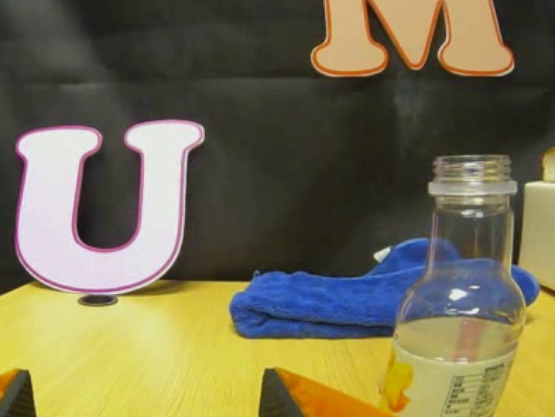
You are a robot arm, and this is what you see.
Of point (365, 317) and point (3, 157), the one farther from the camera is point (3, 157).
From the viewpoint of this photo, point (9, 81) is 0.632 m away.
Of the two, point (430, 269) and point (319, 214), the one nearest the camera is point (430, 269).
Between point (3, 157) and point (9, 81), the distance is 0.152 m.
Point (417, 331) lies at roughly 0.173 m from the camera.
The estimated depth of point (41, 168) from the camera is 0.655 m.
The Euclidean distance from point (417, 331) to point (365, 317) measures 0.308 m.
